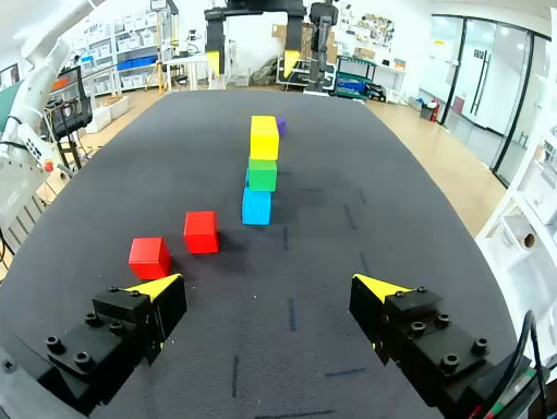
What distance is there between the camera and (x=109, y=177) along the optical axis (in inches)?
11.94

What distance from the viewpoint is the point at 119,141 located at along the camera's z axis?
394 millimetres

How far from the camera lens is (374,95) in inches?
144.53

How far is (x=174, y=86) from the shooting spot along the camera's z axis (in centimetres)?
277.1

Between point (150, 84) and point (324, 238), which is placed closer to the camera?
point (324, 238)

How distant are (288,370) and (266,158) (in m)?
0.209

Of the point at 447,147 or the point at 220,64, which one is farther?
the point at 447,147

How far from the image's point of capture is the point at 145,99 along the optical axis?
9.659ft

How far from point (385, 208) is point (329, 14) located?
2.448m

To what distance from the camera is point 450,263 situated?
0.229 metres

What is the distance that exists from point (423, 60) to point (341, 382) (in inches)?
211.36

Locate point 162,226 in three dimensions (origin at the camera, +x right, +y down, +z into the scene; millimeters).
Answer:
(-134, 21, 244)

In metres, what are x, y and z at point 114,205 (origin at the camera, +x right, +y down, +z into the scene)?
(-0.225, -0.002, 0.260)

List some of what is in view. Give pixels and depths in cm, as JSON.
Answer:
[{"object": "red cubes", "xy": [201, 231], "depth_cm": 20.8}]

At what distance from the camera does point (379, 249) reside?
245 millimetres

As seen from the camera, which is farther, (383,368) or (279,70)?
(279,70)

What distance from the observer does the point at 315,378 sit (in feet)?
0.470

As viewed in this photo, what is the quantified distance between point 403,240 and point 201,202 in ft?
0.852
